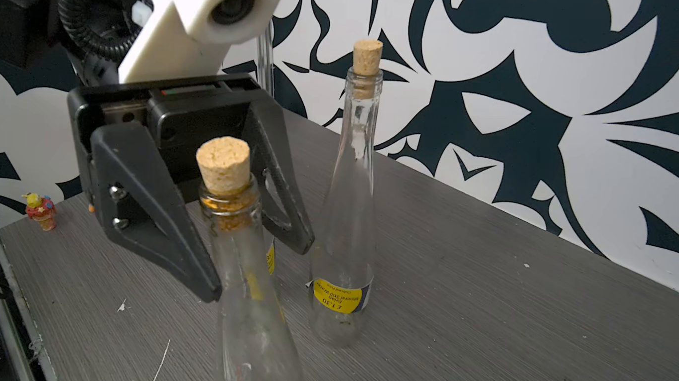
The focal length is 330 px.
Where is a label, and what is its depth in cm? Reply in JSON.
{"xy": [345, 300], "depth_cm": 35.7}
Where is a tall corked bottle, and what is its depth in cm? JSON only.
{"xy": [341, 252], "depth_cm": 32.9}
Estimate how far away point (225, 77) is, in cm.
19.2
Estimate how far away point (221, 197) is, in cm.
13.8
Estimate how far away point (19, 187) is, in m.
0.66
